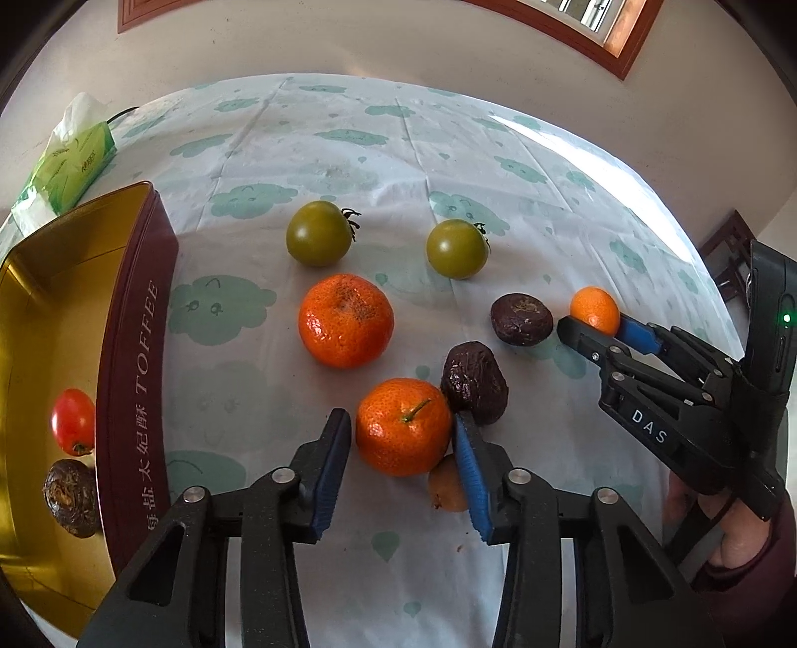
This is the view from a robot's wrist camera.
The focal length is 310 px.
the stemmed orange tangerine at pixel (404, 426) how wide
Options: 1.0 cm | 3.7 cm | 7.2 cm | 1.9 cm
3.7 cm
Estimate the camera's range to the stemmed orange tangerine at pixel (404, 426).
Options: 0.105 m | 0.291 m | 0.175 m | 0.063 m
0.105 m
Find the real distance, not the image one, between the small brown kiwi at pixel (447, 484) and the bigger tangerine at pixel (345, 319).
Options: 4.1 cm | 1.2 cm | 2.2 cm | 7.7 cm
7.7 cm
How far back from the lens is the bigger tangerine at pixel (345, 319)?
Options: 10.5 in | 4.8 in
4.8 in
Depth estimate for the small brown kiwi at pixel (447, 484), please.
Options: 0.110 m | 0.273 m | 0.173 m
0.110 m
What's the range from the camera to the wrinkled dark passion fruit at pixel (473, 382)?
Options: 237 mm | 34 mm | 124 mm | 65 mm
124 mm
